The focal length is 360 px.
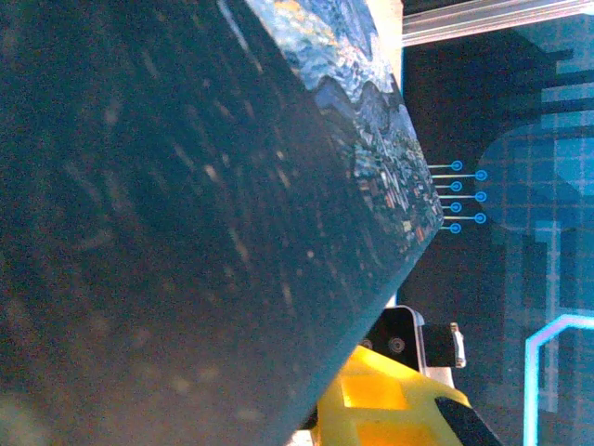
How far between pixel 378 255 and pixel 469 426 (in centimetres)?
3.5

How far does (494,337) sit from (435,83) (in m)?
0.460

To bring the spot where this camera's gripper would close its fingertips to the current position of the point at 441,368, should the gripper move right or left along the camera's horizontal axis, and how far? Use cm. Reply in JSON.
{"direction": "right", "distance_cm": 7.7}

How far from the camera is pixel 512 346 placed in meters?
0.586

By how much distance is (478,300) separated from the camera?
2.009ft

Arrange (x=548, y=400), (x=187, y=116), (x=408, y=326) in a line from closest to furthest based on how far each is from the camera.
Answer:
(x=187, y=116) < (x=408, y=326) < (x=548, y=400)

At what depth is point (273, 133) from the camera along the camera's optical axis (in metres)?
0.064

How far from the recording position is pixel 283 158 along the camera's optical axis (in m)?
0.064

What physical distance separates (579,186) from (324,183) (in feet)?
2.147

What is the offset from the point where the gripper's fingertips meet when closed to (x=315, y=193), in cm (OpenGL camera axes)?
(0.2, 4.0, 2.5)

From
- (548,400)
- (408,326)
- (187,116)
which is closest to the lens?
(187,116)

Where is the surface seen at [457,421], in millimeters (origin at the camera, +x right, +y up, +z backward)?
(25, -31, -56)

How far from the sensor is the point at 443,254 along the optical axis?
642 millimetres

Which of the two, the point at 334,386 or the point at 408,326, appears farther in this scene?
the point at 408,326

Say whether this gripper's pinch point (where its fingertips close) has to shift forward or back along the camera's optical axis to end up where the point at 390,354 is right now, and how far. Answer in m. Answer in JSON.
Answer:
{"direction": "forward", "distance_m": 0.105}

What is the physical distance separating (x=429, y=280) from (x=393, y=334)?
1.603ft

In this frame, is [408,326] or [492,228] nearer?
[408,326]

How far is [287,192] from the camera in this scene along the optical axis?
0.203 ft

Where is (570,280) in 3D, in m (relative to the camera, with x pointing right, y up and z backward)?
(0.425, -0.090, -0.556)

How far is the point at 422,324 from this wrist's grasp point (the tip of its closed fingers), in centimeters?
13.2

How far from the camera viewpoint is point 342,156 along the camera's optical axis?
8.0 cm

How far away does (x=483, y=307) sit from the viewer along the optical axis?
60.8 centimetres

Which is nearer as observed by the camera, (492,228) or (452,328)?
(452,328)

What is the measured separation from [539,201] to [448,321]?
0.820 feet

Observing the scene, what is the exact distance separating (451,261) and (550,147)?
0.241m

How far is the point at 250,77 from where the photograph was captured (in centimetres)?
6.3

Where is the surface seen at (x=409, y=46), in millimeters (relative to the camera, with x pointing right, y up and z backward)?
(217, 337, -688)
